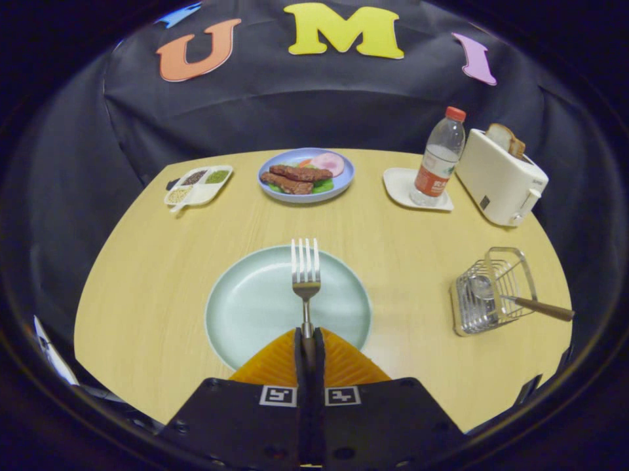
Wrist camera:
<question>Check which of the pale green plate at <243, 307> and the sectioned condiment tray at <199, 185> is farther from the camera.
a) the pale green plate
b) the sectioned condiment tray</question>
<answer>b</answer>
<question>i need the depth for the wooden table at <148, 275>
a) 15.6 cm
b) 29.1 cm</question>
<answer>b</answer>
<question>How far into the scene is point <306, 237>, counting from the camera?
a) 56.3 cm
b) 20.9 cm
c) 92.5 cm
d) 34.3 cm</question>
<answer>d</answer>
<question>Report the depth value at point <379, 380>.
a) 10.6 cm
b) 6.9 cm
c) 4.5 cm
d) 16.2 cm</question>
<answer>b</answer>
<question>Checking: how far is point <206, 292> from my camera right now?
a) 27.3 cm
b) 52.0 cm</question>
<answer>a</answer>
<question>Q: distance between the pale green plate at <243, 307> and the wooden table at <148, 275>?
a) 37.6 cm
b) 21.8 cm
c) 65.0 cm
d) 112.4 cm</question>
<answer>b</answer>
